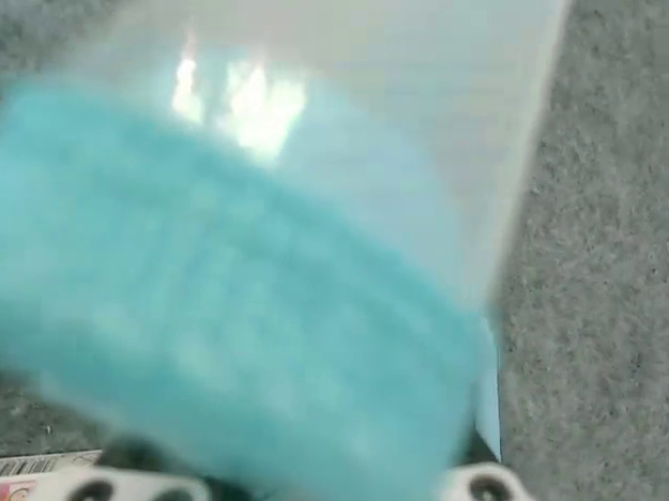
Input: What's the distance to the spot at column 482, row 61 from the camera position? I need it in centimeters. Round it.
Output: about 21 cm
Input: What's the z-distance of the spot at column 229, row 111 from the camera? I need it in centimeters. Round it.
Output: about 15 cm
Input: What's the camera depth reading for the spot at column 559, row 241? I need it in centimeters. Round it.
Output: about 24 cm
